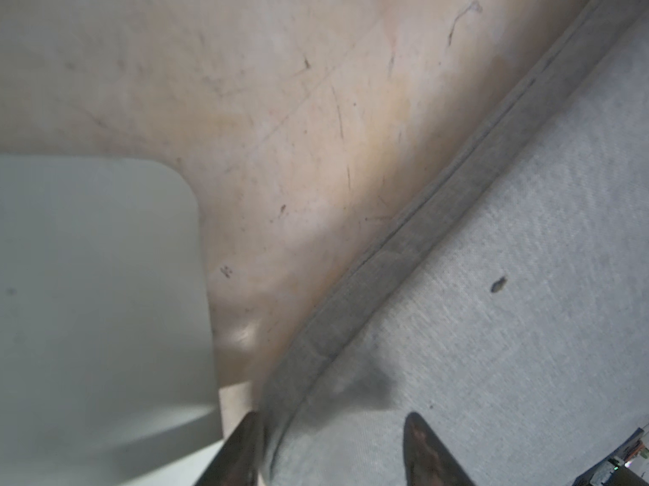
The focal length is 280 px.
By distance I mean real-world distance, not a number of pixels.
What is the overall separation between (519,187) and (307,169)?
0.06 meters

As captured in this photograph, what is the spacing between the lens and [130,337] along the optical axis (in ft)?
0.24

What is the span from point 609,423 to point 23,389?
0.989ft

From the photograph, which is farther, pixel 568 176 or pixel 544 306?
pixel 544 306

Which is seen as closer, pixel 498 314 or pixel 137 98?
pixel 137 98

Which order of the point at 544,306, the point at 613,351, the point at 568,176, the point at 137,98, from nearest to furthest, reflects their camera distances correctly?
the point at 137,98 < the point at 568,176 < the point at 544,306 < the point at 613,351

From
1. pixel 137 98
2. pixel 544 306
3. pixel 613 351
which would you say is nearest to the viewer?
pixel 137 98

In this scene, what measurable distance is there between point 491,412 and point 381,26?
14.4 centimetres

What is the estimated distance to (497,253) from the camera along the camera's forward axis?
0.09 meters

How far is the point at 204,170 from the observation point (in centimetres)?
7.2

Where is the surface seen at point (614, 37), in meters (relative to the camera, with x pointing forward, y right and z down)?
(0.092, 0.091, -0.060)

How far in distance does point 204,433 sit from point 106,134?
3.39 inches

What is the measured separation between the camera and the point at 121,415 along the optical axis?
7.7 cm

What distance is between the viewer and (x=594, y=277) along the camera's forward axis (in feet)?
0.37

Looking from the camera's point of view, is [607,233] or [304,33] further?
[607,233]

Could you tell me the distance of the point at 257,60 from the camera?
0.233 feet

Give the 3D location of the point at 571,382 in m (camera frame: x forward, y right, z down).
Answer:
(0.143, 0.124, 0.066)

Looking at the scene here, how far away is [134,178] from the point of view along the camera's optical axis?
2.55 inches

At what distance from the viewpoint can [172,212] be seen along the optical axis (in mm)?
70

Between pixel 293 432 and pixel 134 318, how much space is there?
0.183 feet

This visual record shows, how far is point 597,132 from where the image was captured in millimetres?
85

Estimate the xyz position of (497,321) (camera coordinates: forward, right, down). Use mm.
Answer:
(102, 62, 26)

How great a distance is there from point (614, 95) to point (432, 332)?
3.24 inches
